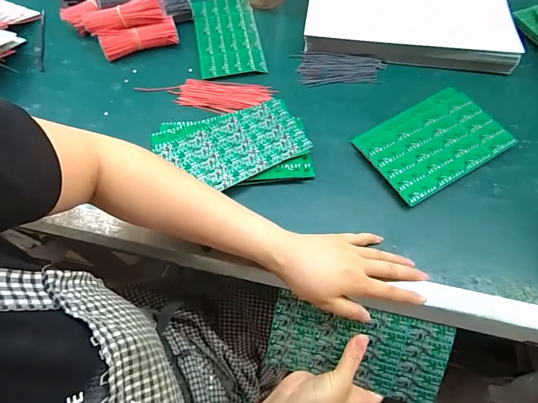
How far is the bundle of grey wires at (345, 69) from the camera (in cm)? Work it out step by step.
Endpoints: (296, 69), (383, 69)
Physical size ≈ 13.8 cm
Apparent size = 383 - 296 = 87 px
Focal length ≈ 340 px
Depth = focal length · physical size / apparent size = 340 · 13.8 / 87 = 53.9 cm
